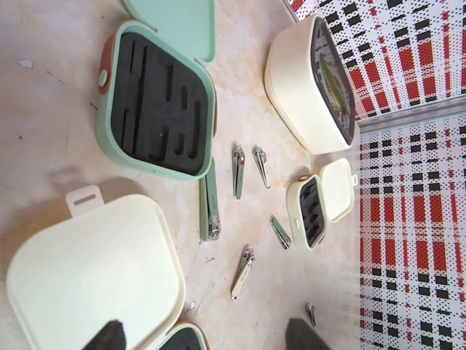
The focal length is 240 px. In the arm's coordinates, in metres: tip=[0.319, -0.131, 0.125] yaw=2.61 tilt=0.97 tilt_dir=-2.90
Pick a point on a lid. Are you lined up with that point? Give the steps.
Lid: at (96, 271)
Spot straight below the gripper: (89, 287)
Offset right in the picture ≈ 0.003 m
Offset up in the picture ≈ 0.010 m
Picture right, in the arm's axes = (cos(yaw), sin(yaw)) = (cos(2.61), sin(2.61)) = (-0.862, 0.507)
Picture up, in the arm's axes = (-sin(yaw), cos(yaw)) = (-0.507, -0.862)
Move = offset right × picture right + offset up × picture up = 0.003 × (-0.862, 0.507) + 0.010 × (-0.507, -0.862) = (-0.008, -0.007) m
New position = tip + move = (0.319, -0.131) + (-0.008, -0.007) = (0.311, -0.138) m
Distance to move = √((-0.008)² + (-0.007)²) = 0.011 m
Lined up (within 0.02 m)? 0.011 < 0.02, so yes
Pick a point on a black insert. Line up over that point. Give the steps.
Black insert: at (161, 95)
Spot straight below the gripper: (89, 287)
Offset right in the picture ≈ 0.046 m
Offset up in the picture ≈ 0.148 m
Picture right, in the arm's axes = (cos(yaw), sin(yaw)) = (cos(2.61), sin(2.61)) = (-0.862, 0.507)
Picture up, in the arm's axes = (-sin(yaw), cos(yaw)) = (-0.507, -0.862)
Move = offset right × picture right + offset up × picture up = 0.046 × (-0.862, 0.507) + 0.148 × (-0.507, -0.862) = (-0.115, -0.104) m
New position = tip + move = (0.319, -0.131) + (-0.115, -0.104) = (0.204, -0.235) m
Distance to move = √((-0.115)² + (-0.104)²) = 0.155 m
Lined up to begin with (within 0.02 m)? 0.155 ≥ 0.02, so no
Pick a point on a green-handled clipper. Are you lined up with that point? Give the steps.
Green-handled clipper: at (209, 217)
Spot straight below the gripper: (89, 287)
Offset right in the picture ≈ 0.110 m
Offset up in the picture ≈ 0.050 m
Picture right, in the arm's axes = (cos(yaw), sin(yaw)) = (cos(2.61), sin(2.61)) = (-0.862, 0.507)
Picture up, in the arm's axes = (-sin(yaw), cos(yaw)) = (-0.507, -0.862)
Move = offset right × picture right + offset up × picture up = 0.110 × (-0.862, 0.507) + 0.050 × (-0.507, -0.862) = (-0.120, 0.013) m
New position = tip + move = (0.319, -0.131) + (-0.120, 0.013) = (0.199, -0.118) m
Distance to move = √((-0.120)² + 0.013²) = 0.121 m
Lined up (within 0.02 m)? 0.121 ≥ 0.02, so no
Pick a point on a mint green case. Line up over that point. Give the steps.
Mint green case: at (173, 5)
Spot straight below the gripper: (89, 287)
Offset right in the picture ≈ 0.054 m
Offset up in the picture ≈ 0.235 m
Picture right, in the arm's axes = (cos(yaw), sin(yaw)) = (cos(2.61), sin(2.61)) = (-0.862, 0.507)
Picture up, in the arm's axes = (-sin(yaw), cos(yaw)) = (-0.507, -0.862)
Move = offset right × picture right + offset up × picture up = 0.054 × (-0.862, 0.507) + 0.235 × (-0.507, -0.862) = (-0.166, -0.175) m
New position = tip + move = (0.319, -0.131) + (-0.166, -0.175) = (0.153, -0.306) m
Distance to move = √((-0.166)² + (-0.175)²) = 0.241 m
Lined up to begin with (within 0.02 m)? 0.241 ≥ 0.02, so no
